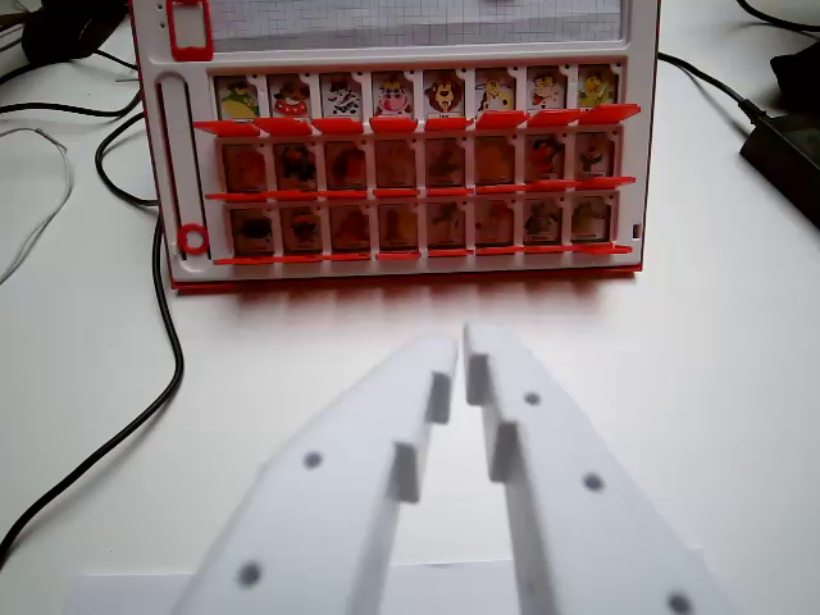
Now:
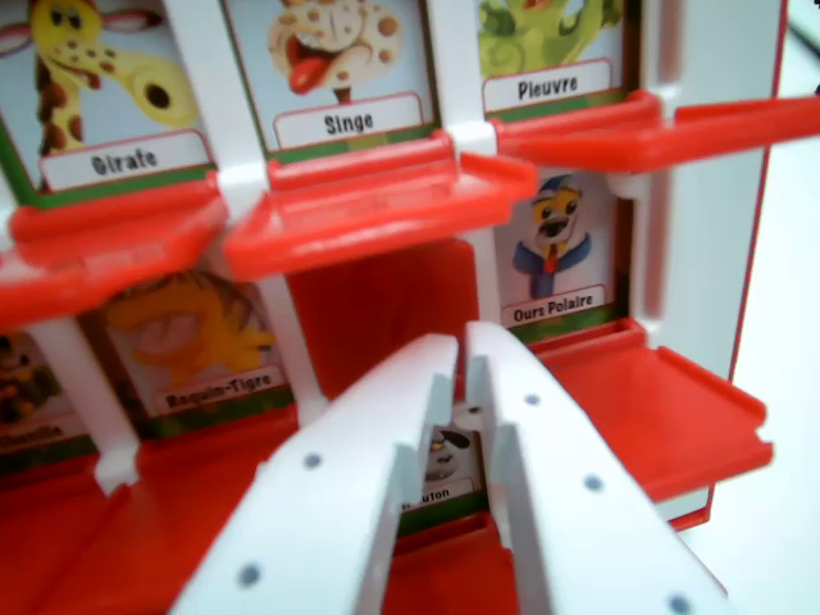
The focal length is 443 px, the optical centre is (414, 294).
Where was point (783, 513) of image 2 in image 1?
[677, 281]
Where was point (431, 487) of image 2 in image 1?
[542, 232]
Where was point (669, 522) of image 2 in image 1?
[625, 265]
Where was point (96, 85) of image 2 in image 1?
[494, 97]
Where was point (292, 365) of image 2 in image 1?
[517, 170]
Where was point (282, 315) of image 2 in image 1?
[518, 155]
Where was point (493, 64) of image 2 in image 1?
[580, 103]
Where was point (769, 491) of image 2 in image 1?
[672, 274]
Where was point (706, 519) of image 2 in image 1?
[640, 267]
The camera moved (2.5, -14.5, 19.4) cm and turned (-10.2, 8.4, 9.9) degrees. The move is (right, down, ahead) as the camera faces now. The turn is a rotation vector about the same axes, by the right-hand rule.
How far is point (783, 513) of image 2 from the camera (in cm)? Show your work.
In image 1: (677, 281)
Lens distortion: small
With the camera's turn undone = (677, 281) rotated by (10.2, -8.4, -9.9) degrees = (590, 167)
Parallax in y = 167 − 513 = -346 px
Pixels from centre = 167 − 294 = -127 px
Depth = (focal length × move down − pixels from centre × move ahead) ÷ parallax = (443 × (-14.5) − (-127) × 19.4) ÷ (-346) = (-6423.5 − (-2463.8)) ÷ (-346) = -3959.7 ÷ (-346) = 11.4 cm
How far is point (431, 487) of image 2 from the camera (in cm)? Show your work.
In image 1: (542, 232)
Lens distortion: small
With the camera's turn undone = (542, 232) rotated by (10.2, -8.4, -9.9) degrees = (459, 136)
Parallax in y = 136 − 487 = -351 px
Pixels from centre = 136 − 294 = -158 px
Depth = (focal length × move down − pixels from centre × move ahead) ÷ parallax = (443 × (-14.5) − (-158) × 19.4) ÷ (-351) = (-6423.5 − (-3065.2)) ÷ (-351) = -3358.3 ÷ (-351) = 9.6 cm
